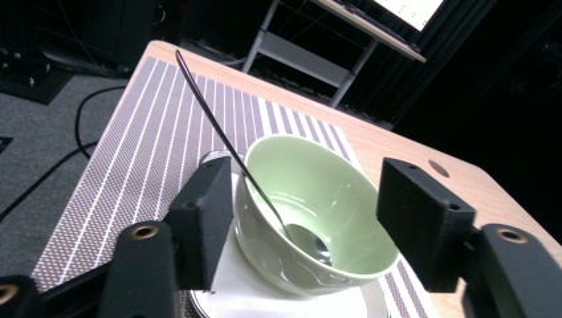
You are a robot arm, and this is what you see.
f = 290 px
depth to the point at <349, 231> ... 24 cm
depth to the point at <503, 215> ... 54 cm
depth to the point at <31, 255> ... 73 cm
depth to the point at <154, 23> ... 143 cm
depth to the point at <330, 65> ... 210 cm
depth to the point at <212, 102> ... 35 cm
